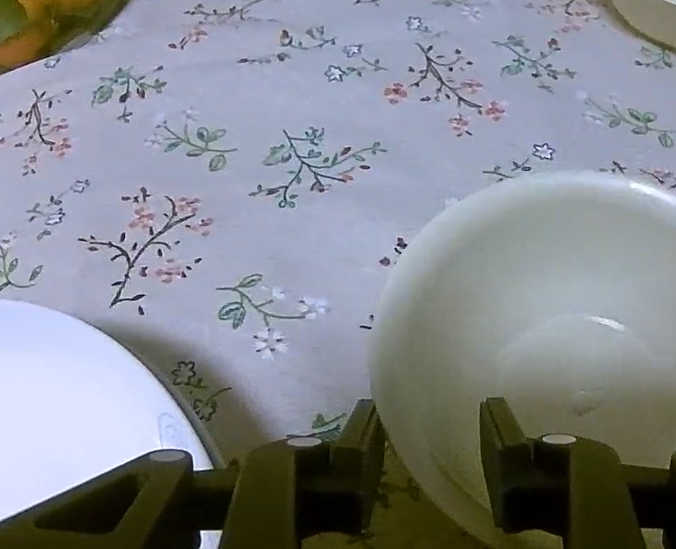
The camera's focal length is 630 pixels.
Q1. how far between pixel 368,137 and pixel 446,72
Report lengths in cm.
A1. 5.7 centimetres

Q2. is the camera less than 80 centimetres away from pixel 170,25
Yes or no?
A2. yes

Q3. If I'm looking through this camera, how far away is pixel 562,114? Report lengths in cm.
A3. 26.3 centimetres

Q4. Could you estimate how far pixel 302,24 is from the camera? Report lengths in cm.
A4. 31.2 centimetres

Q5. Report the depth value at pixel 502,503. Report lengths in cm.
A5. 9.8 centimetres

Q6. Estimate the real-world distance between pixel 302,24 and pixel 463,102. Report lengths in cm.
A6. 10.2 centimetres

